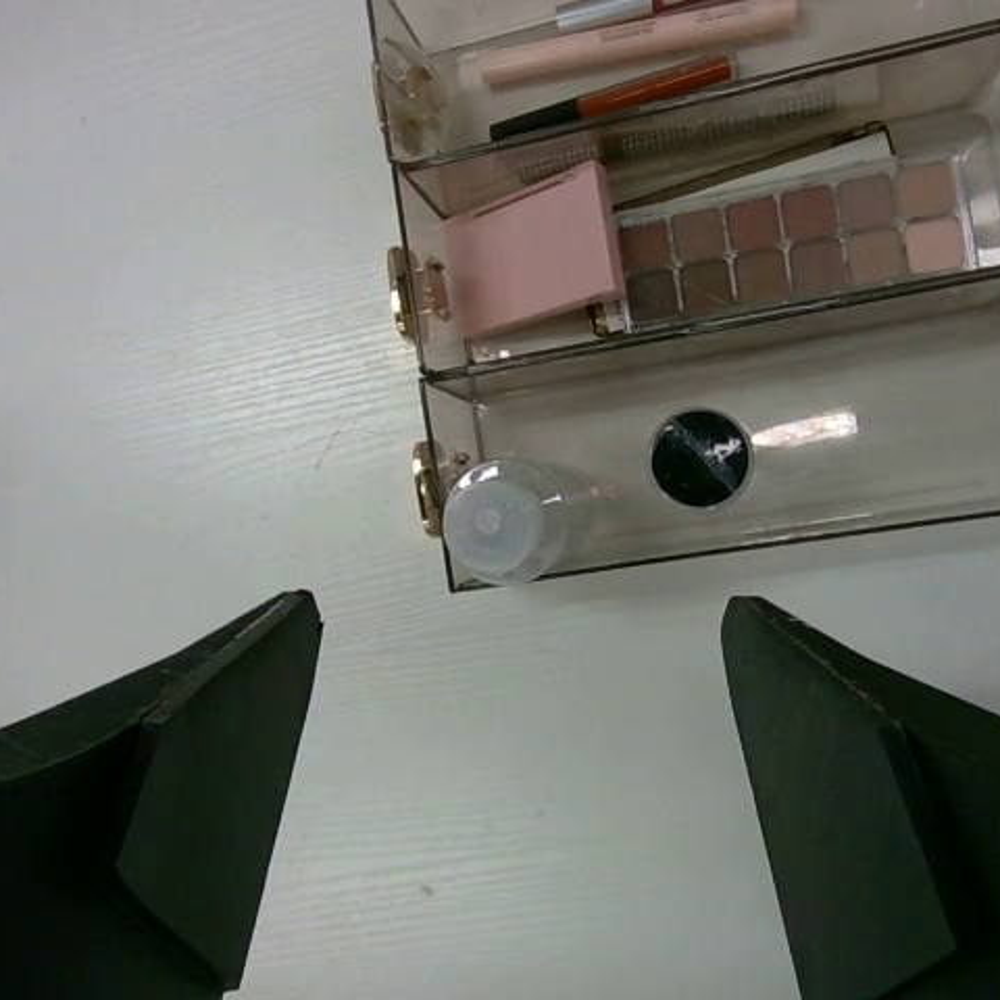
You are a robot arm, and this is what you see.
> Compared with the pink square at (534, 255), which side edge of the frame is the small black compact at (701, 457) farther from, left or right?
left
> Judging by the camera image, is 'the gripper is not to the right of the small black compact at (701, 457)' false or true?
true
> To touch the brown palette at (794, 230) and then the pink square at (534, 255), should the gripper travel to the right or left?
left
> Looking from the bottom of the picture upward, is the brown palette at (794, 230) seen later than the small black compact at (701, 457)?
yes
